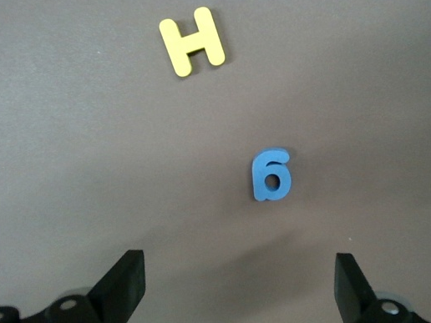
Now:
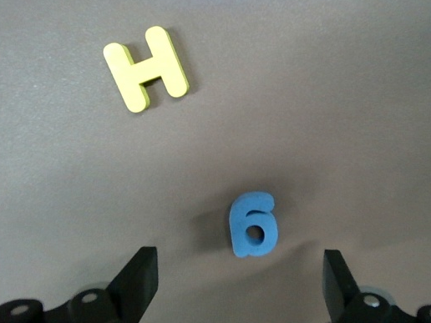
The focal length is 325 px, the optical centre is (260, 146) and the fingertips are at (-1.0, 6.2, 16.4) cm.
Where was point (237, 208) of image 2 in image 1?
[259, 159]
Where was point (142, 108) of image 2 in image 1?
[187, 73]
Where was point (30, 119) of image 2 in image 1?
[92, 80]
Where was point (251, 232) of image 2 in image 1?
[269, 180]
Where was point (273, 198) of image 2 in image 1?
[288, 153]
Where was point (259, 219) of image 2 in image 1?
[276, 169]
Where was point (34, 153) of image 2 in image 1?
[93, 109]
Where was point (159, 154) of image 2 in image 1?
[197, 113]
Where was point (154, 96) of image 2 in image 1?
[196, 64]
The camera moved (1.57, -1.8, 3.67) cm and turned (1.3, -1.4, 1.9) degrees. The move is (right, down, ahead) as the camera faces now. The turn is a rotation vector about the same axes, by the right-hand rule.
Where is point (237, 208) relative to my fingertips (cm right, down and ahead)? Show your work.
In image 1: (259, 159)
Lens distortion: small
With the camera's turn undone = (259, 159) rotated by (-1.3, 1.4, -1.9) degrees = (267, 166)
Shift in y = 166 - 208 = -42 px
Pixels from centre = 166 - 146 = 20 px
Depth = (focal length * move down - pixels from centre * move ahead) / shift = (325 * (-1.8) - 20 * 3.67) / (-42) = (-585 - 73.4) / (-42) = -658.4 / (-42) = 15.7 cm
Right of the camera = (x - centre x) * depth / focal length = (237 - 260) * 15.7 / 325 = -1.1 cm
Down from the camera = (y - centre y) * depth / focal length = (208 - 146) * 15.7 / 325 = 3.0 cm
Offset = (right, down, depth) - fingertips = (-1.1, 3.0, 15.7) - (-1.0, 6.2, 16.4) = (-0.1, -3.2, -0.7) cm
Between the fingers? no
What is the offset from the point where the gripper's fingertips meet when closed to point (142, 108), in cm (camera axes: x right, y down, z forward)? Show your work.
In image 1: (187, 73)
Lens distortion: small
With the camera's turn undone = (187, 73) rotated by (-1.3, 1.4, -1.9) degrees = (193, 83)
Shift in x = 193 - 142 = 51 px
Pixels from centre = 193 - 260 = -67 px
Depth = (focal length * move right - pixels from centre * move ahead) / shift = (325 * 1.57 - (-67) * 3.67) / 51 = (510.25 - (-245.89)) / 51 = 756.14 / 51 = 14.8 cm
Right of the camera = (x - centre x) * depth / focal length = (142 - 260) * 14.8 / 325 = -5.4 cm
Down from the camera = (y - centre y) * depth / focal length = (108 - 146) * 14.8 / 325 = -1.7 cm
Offset = (right, down, depth) - fingertips = (-5.4, -1.7, 14.8) - (-1.0, 6.2, 16.4) = (-4.4, -7.9, -1.6) cm
Between the fingers? no
